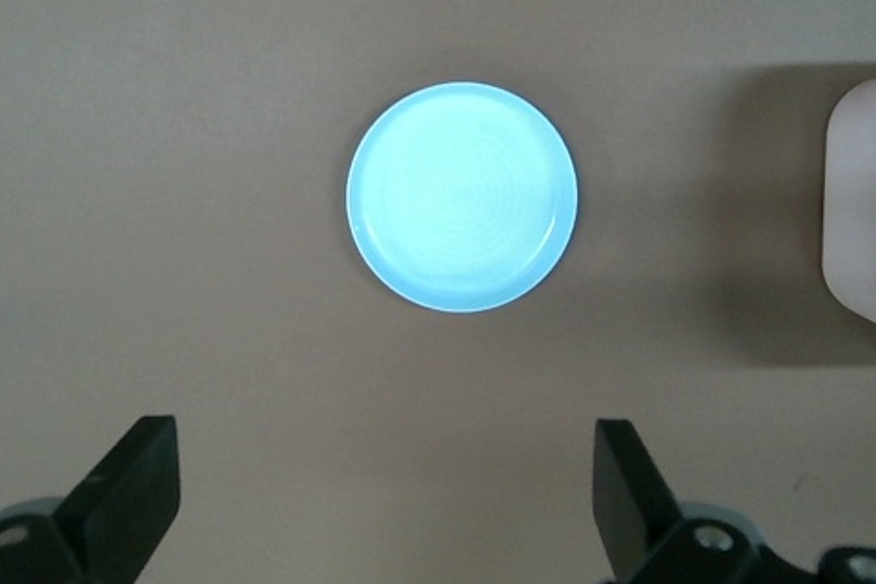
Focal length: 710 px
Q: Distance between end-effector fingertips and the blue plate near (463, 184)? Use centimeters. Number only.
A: 42.3
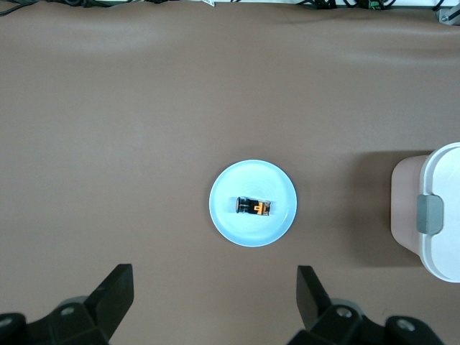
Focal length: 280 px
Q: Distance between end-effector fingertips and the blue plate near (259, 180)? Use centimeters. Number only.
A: 44.6
